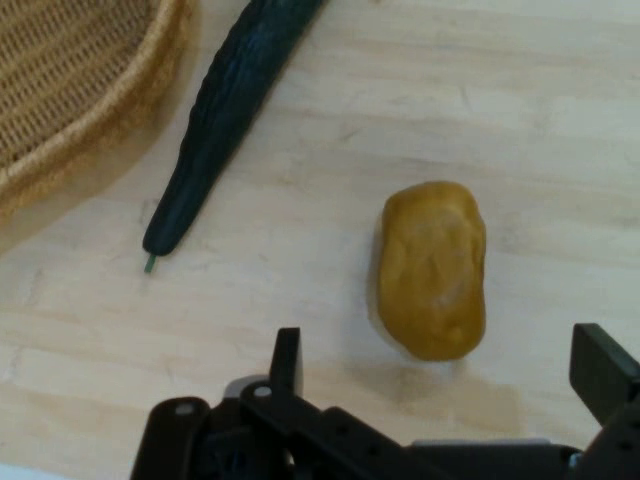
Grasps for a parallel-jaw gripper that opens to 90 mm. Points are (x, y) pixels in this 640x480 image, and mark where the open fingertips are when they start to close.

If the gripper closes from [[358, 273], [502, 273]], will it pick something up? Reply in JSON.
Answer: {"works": true}

